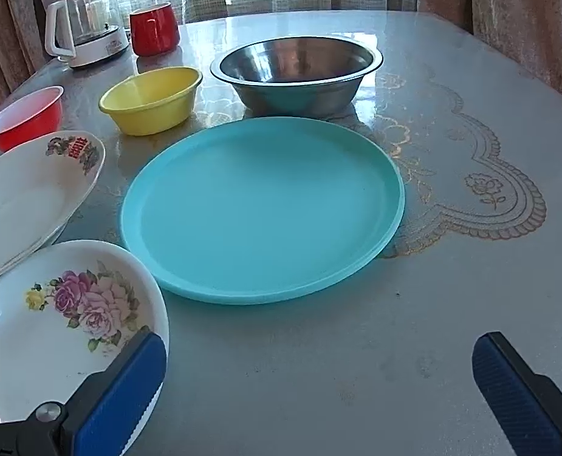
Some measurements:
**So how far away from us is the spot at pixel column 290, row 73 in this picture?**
40.5 cm

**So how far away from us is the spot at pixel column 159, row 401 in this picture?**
16.6 cm

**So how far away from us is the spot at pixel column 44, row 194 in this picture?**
30.0 cm

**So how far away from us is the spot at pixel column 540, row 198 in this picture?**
24.8 cm

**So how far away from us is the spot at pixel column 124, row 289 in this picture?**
20.4 cm

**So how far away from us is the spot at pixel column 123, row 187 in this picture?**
30.3 cm

